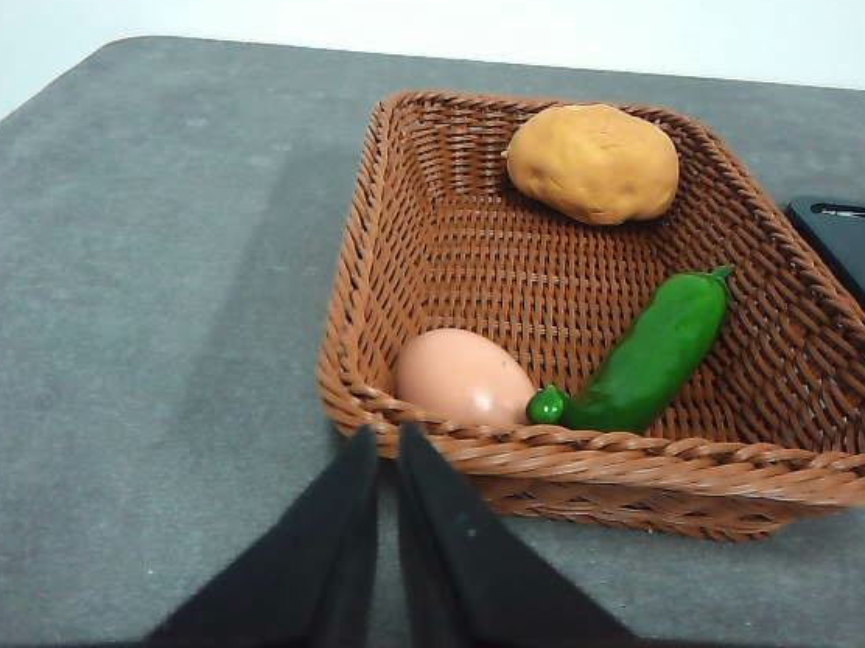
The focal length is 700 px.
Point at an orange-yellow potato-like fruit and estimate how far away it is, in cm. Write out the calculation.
Position in the image: (593, 160)
Edge pixels: (516, 131), (674, 195)
Size in the image = sqrt((674 - 516)^2 + (195 - 131)^2) = 170 px
True size: about 9.1 cm
Depth = focal length * true size / size in the image = 700 * 9.1 / 170 = 37.5 cm
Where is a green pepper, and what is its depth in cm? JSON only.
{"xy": [649, 353], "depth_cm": 27.2}
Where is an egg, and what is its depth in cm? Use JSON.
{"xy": [465, 379], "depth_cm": 24.0}
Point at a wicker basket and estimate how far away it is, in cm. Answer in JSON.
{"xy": [392, 235], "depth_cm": 31.7}
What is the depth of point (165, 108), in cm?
54.6
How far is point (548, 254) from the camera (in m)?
0.38
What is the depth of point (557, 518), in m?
0.25
